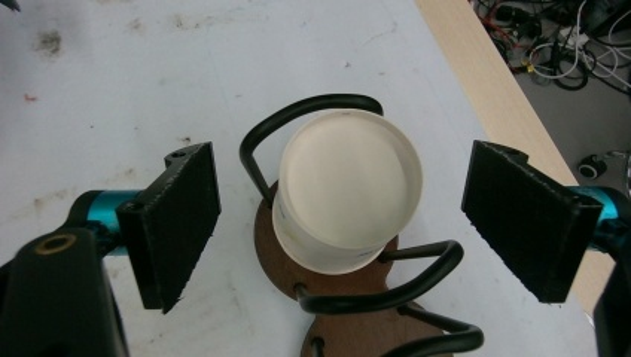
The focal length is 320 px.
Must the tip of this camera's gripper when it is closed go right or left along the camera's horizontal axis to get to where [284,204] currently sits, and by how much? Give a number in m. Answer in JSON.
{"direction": "left", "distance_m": 0.020}

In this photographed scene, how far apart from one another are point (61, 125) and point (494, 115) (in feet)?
1.263

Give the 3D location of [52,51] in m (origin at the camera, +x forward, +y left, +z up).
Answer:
(0.282, 0.231, 0.112)

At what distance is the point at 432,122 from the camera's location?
0.285 m

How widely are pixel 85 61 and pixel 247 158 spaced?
9.35 inches

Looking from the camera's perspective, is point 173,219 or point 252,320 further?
point 252,320

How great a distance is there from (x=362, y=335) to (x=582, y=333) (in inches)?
6.63

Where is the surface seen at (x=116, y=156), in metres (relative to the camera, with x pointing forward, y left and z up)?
(0.259, 0.159, 0.017)

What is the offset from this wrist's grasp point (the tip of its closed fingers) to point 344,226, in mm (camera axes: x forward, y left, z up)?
(6, -2, -11)

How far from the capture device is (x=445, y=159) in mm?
275

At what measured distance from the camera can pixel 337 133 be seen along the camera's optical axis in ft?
0.418

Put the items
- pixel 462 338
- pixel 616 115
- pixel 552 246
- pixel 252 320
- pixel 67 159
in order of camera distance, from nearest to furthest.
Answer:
1. pixel 552 246
2. pixel 462 338
3. pixel 252 320
4. pixel 67 159
5. pixel 616 115

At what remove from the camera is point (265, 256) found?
235mm

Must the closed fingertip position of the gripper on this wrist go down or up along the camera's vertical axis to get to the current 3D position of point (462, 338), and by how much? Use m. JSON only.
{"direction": "down", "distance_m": 0.051}

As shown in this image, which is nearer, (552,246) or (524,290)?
(552,246)

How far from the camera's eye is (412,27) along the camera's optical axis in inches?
12.33

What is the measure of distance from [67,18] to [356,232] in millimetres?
341

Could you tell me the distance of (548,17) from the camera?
116.3 centimetres

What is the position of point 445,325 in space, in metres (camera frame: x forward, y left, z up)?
(0.156, -0.063, -0.071)

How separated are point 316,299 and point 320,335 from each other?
4.64 inches

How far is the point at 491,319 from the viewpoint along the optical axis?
9.44 inches

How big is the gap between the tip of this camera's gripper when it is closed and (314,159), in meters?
0.020

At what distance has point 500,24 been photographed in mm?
1148

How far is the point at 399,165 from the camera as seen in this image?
12.4cm

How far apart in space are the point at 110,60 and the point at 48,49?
0.055 m

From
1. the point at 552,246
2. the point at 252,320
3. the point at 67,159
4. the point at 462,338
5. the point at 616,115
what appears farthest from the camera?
the point at 616,115

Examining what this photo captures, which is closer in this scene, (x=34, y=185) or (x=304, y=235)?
(x=304, y=235)
